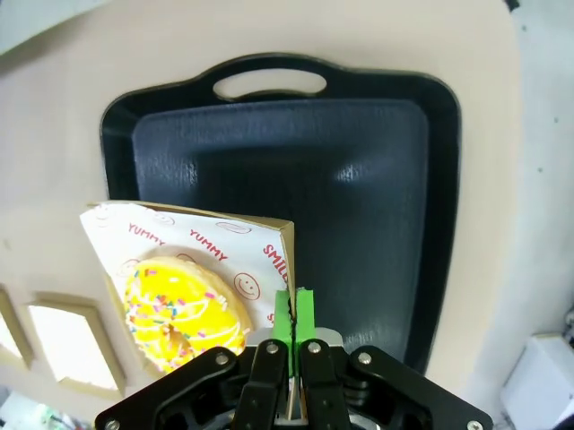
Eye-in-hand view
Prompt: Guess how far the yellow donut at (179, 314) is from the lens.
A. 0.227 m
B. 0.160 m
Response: B.

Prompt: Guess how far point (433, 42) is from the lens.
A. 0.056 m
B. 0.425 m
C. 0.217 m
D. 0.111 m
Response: C.

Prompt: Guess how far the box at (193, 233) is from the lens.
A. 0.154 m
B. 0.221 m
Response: A.

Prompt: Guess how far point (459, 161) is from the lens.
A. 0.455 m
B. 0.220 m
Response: B.

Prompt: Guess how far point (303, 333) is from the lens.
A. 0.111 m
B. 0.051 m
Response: A.

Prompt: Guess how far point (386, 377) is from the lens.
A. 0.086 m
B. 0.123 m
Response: A.

